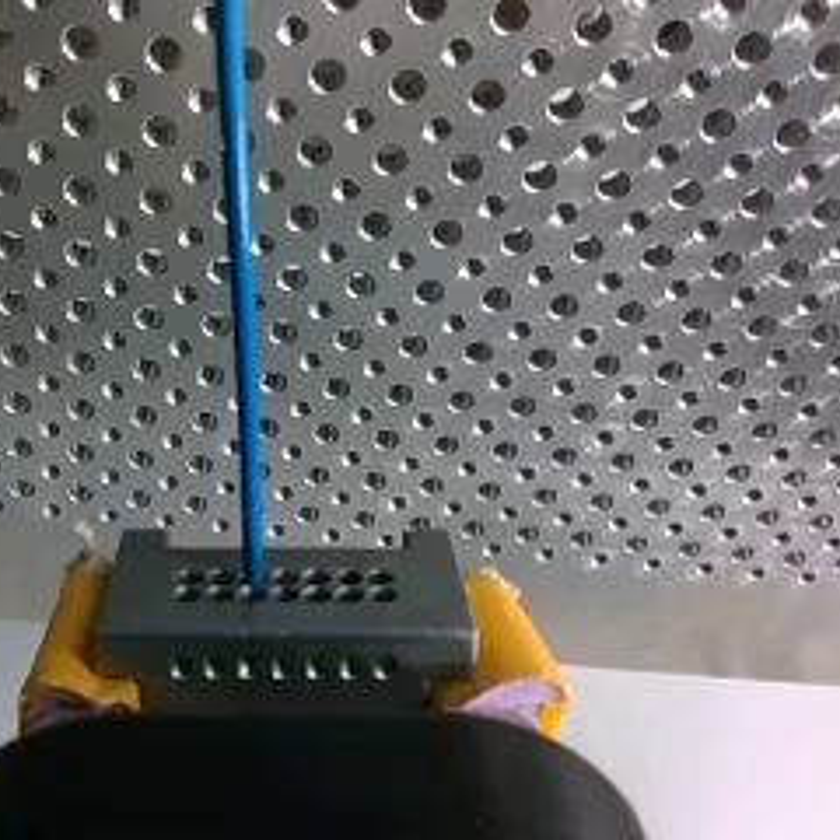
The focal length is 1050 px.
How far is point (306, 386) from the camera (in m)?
0.334
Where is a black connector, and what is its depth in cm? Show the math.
Location: (288, 607)
Endpoints: (96, 621), (470, 621)
Apparent size = 470 − 96 = 374 px
True size ≈ 4.2 cm
Distance = focal length × true size ÷ apparent size = 1050 × 4.2 ÷ 374 = 11.8 cm
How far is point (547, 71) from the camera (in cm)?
26.0
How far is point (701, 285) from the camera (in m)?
0.305
